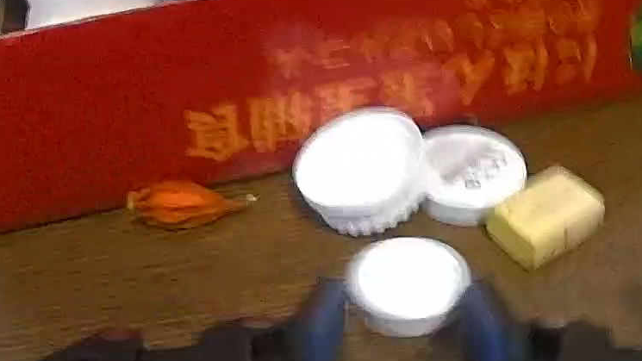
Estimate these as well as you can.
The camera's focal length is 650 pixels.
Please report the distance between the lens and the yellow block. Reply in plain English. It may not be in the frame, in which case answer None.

18.7 centimetres, roughly.

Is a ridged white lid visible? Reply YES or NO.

YES.

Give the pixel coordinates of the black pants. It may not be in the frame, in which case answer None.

None

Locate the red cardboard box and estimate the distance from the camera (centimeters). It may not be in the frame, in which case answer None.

(377, 69), 20.7 centimetres

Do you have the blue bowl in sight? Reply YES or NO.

NO.

